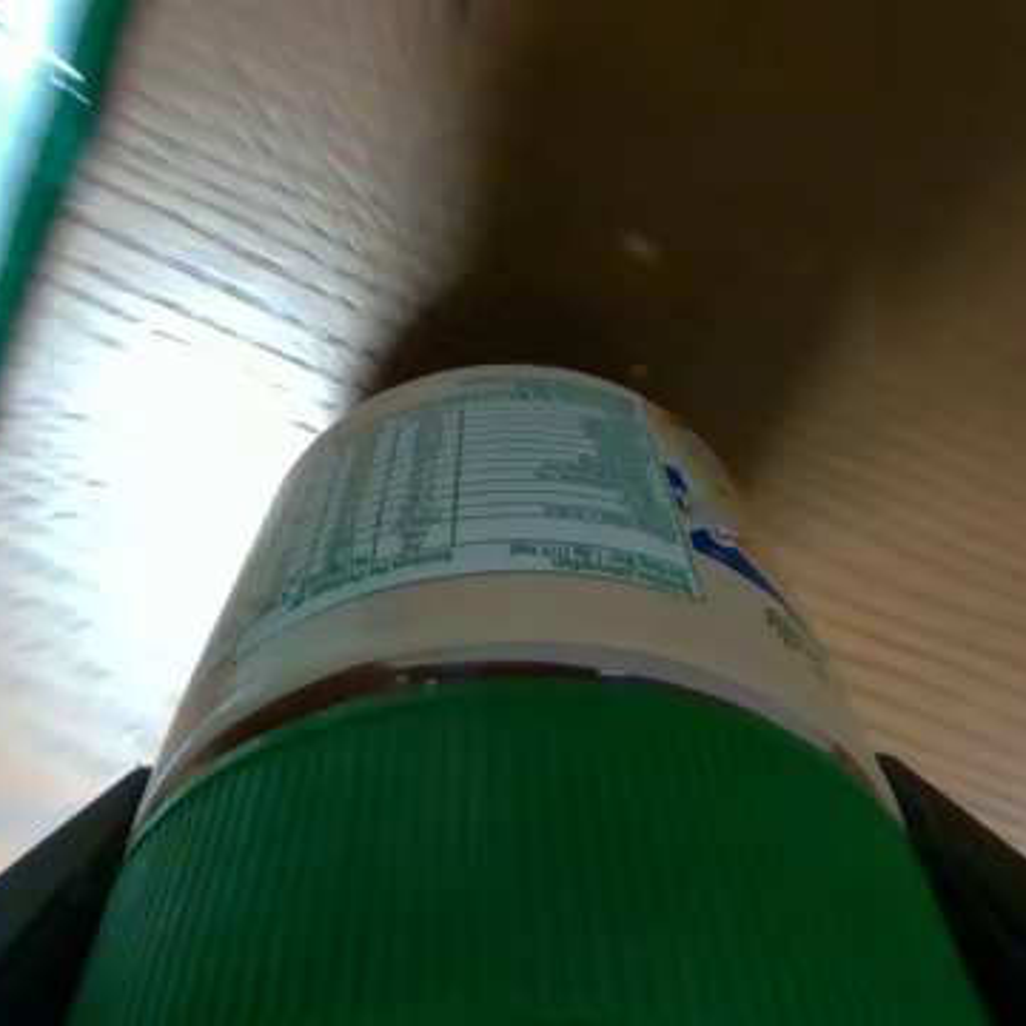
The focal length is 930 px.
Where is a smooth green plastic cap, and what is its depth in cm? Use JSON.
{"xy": [505, 850], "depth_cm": 5.3}
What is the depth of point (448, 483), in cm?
8.3
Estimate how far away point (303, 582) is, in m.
0.078
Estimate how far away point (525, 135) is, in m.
0.121
